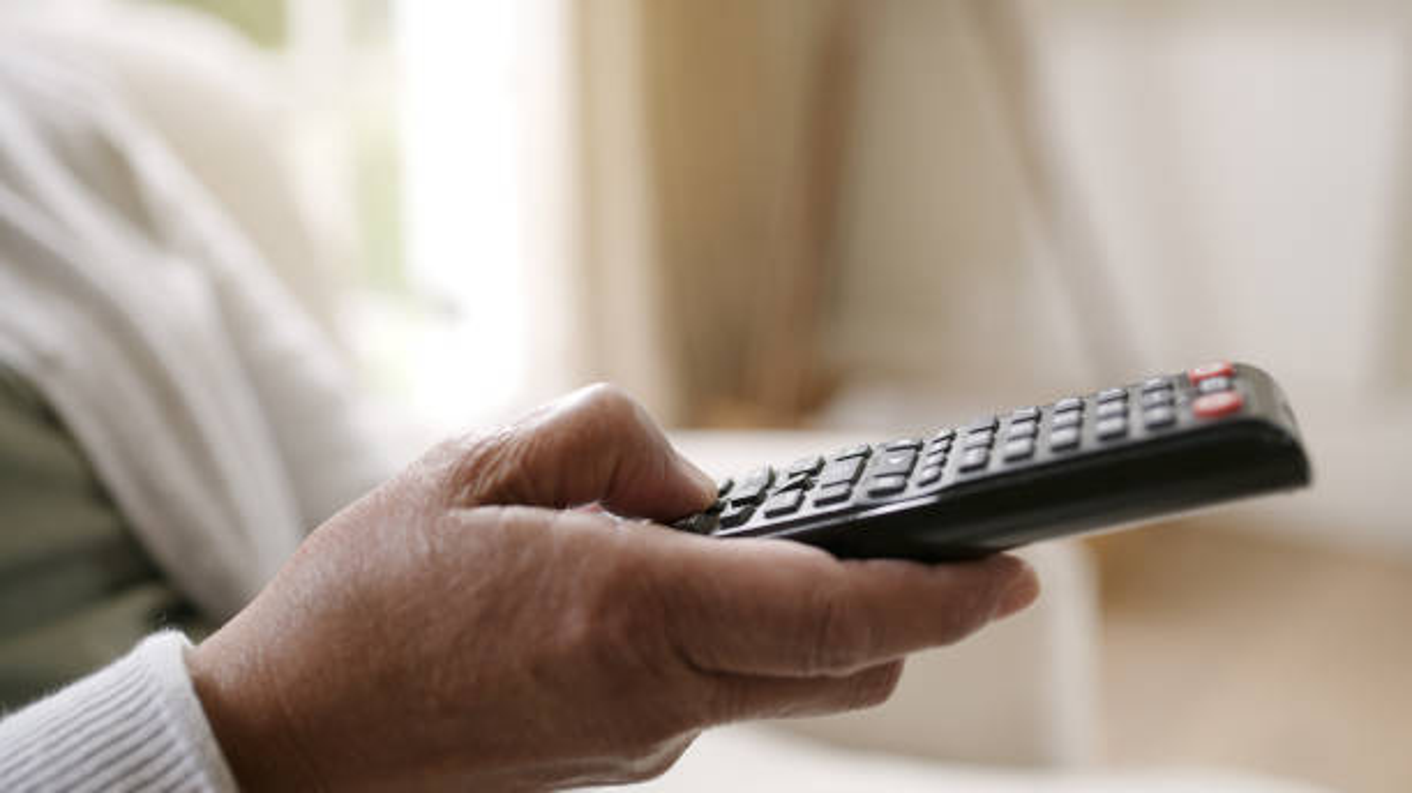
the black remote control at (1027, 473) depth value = 415 mm
